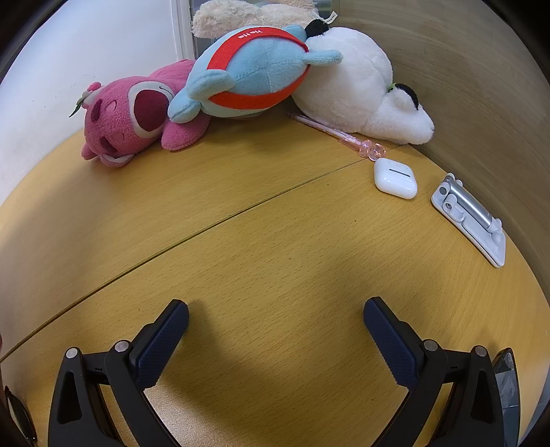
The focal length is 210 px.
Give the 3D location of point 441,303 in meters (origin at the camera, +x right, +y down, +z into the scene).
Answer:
(0.114, 0.044, 0.107)

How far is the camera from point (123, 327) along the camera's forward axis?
0.102m

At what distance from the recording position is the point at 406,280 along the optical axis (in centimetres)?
12.0

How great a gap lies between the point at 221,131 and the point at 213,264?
0.198 m

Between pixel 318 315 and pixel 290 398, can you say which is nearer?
pixel 290 398

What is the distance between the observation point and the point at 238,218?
15.4 centimetres

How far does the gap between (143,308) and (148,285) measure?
0.016 metres

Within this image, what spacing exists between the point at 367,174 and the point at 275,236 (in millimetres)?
117

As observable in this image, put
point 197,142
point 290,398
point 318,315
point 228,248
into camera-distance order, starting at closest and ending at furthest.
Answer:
point 290,398
point 318,315
point 228,248
point 197,142

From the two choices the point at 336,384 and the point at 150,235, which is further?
the point at 150,235

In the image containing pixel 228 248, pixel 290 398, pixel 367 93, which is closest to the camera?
pixel 290 398

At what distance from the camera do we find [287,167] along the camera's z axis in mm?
191

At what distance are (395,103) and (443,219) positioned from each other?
143 millimetres

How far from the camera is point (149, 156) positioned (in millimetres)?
222

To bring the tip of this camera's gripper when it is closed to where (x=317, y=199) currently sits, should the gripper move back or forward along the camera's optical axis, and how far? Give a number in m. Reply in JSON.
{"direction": "forward", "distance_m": 0.035}

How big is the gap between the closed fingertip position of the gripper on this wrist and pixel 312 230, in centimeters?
5.1

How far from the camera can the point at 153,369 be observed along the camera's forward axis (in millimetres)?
64

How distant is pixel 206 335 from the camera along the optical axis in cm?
10.4

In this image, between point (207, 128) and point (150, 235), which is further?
point (207, 128)

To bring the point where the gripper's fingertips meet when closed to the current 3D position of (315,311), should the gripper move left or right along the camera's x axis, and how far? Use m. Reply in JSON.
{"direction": "right", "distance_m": 0.021}

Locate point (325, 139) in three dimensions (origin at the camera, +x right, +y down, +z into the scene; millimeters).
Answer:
(60, -117, 227)

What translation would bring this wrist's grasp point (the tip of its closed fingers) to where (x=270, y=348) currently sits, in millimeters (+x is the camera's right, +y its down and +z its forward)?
(-3, 21, -29)

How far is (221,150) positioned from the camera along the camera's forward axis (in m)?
0.215

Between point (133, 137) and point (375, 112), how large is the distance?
0.962 feet

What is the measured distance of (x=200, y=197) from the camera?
0.167 meters

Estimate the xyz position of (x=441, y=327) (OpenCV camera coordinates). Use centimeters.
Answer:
(10.9, 5.8, 9.7)
